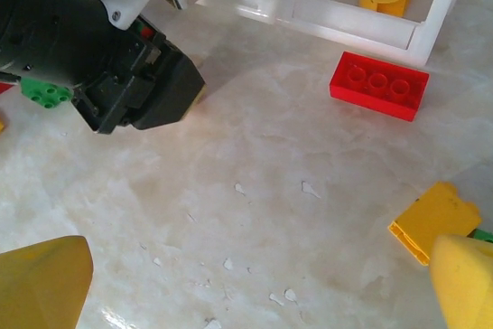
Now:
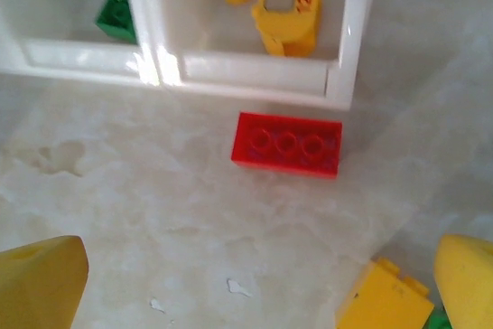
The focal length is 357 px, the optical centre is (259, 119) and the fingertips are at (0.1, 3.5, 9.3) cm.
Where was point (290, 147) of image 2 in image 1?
[381, 85]
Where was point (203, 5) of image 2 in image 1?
out of view
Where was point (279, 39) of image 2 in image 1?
[376, 0]
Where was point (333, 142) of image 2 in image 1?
[418, 88]
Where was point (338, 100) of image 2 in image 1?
[416, 54]
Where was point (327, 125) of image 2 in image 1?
[416, 73]
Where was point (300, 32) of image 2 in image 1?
out of view
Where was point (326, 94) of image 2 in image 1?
[408, 48]
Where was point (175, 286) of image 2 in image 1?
[257, 178]
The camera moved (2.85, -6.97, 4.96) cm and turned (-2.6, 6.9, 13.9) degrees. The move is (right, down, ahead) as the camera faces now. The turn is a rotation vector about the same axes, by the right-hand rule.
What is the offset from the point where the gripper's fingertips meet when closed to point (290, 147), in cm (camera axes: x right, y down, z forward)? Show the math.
Match in image 1: (381, 85)
Lens distortion: small
Corrected for the turn = (381, 85) rotated by (2.6, -6.9, -13.9) degrees = (323, 47)
Disparity in y = 47 - 147 = -100 px
Pixels from centre = 47 - 119 = -72 px
Depth = (focal length * move down - pixels from centre * move ahead) / disparity = (357 * (-6.97) - (-72) * 4.96) / (-100) = (-2488.29 - (-357.12)) / (-100) = -2131.17 / (-100) = 21.3 cm
Right of the camera = (x - centre x) * depth / focal length = (290 - 259) * 21.3 / 357 = 1.8 cm
Down from the camera = (y - centre y) * depth / focal length = (147 - 119) * 21.3 / 357 = 1.7 cm
From the fingertips = (right, down, depth) - fingertips = (1.8, 1.7, 21.3) - (0.1, 3.5, 9.3) = (1.7, -1.8, 12.0) cm
If I closed now, would that point be between the fingertips? no
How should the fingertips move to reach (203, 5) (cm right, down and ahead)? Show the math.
Match in image 1: out of view, so can't triangulate
Depth by eye ≈ 25.5 cm
Right of the camera = (x - centre x) * depth / focal length = (203 - 259) * 25.5 / 357 = -4.0 cm
Down from the camera = (y - centre y) * depth / focal length = (5 - 119) * 25.5 / 357 = -8.1 cm
From the fingertips = (right, down, depth) - fingertips = (-4.0, -8.1, 25.5) - (0.1, 3.5, 9.3) = (-4.1, -11.6, 16.2) cm
If I closed now, would that point be between the fingertips? no
